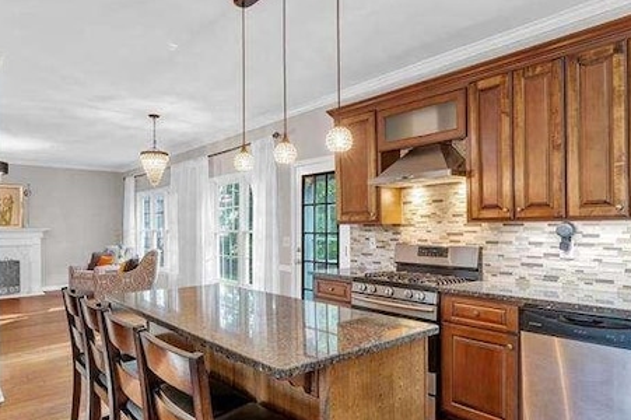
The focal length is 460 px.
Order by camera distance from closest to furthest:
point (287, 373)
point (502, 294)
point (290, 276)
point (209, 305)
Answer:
point (287, 373) < point (209, 305) < point (502, 294) < point (290, 276)

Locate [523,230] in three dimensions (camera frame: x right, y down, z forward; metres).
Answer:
(1.45, 0.15, 3.26)

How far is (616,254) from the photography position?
2.84 meters

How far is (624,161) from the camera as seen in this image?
264 centimetres

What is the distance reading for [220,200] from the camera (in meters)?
6.48

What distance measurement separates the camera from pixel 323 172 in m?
4.76

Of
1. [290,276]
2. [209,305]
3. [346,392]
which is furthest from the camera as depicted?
[290,276]

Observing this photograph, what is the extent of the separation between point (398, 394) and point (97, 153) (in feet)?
24.3

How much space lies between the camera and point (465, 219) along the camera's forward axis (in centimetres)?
357

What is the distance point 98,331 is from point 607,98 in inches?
116

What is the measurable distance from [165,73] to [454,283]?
9.76ft

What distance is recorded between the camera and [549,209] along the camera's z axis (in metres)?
2.91

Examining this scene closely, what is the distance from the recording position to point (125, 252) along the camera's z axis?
833cm

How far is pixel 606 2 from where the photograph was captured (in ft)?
9.47

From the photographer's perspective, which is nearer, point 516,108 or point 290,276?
point 516,108

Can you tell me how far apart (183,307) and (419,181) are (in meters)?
2.12

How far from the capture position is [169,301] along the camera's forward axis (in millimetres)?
2384

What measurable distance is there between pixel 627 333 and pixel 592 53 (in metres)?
1.59

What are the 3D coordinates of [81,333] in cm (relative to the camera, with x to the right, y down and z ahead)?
(-114, 60, 214)

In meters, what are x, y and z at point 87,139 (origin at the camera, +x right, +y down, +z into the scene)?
(-3.37, -1.04, 6.57)

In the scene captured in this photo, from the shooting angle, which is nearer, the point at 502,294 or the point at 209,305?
the point at 209,305

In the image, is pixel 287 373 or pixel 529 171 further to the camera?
pixel 529 171

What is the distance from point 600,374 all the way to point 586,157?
4.01 ft
